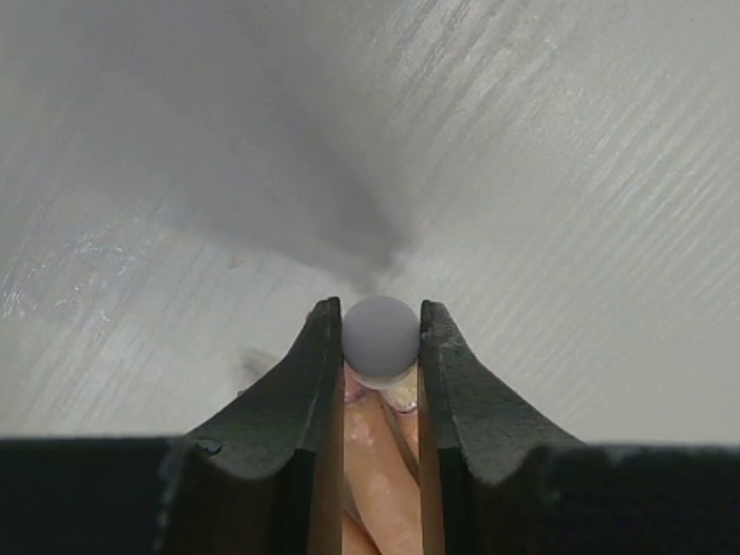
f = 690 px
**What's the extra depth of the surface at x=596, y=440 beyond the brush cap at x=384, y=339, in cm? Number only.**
8

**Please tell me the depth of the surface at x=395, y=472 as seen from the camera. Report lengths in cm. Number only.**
17

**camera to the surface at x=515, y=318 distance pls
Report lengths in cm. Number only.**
18

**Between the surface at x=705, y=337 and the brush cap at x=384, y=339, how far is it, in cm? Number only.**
11

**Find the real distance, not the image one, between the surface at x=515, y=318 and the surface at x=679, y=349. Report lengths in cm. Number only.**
5

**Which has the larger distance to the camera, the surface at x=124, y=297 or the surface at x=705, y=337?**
surface at x=705, y=337

